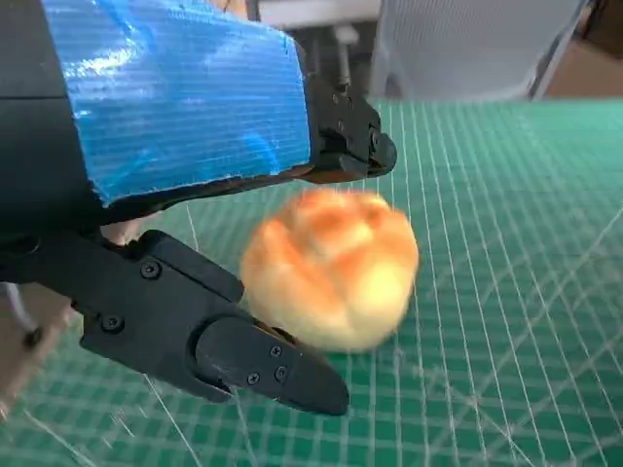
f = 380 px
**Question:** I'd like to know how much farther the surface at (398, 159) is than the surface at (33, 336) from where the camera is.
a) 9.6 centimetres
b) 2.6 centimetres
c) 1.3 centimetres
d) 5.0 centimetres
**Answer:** a

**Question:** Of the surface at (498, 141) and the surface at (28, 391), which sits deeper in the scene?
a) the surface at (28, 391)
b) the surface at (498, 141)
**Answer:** b

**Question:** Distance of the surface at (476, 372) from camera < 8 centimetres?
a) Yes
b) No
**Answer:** b

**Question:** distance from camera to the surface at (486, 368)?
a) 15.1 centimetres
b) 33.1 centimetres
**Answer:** a

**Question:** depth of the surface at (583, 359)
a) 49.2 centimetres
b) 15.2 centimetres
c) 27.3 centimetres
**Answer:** b

